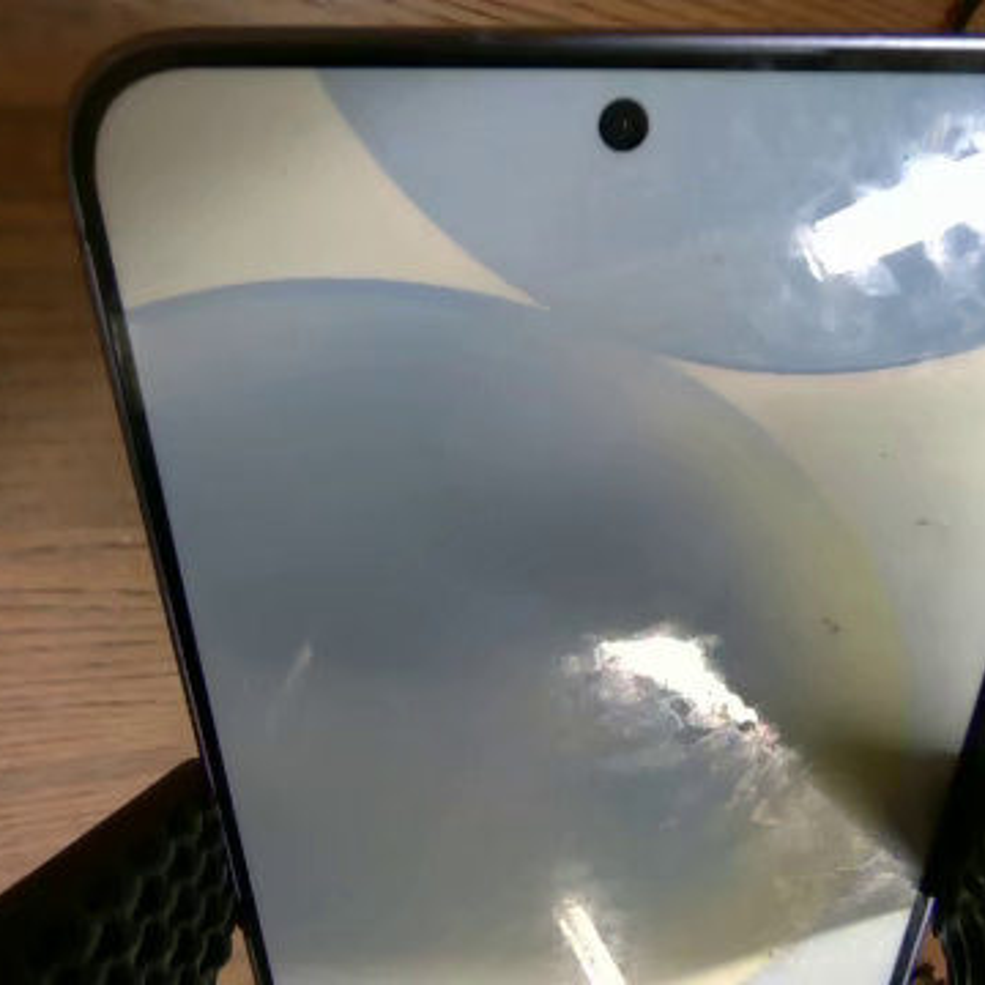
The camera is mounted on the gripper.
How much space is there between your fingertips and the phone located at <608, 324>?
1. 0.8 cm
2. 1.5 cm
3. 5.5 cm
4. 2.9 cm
3.
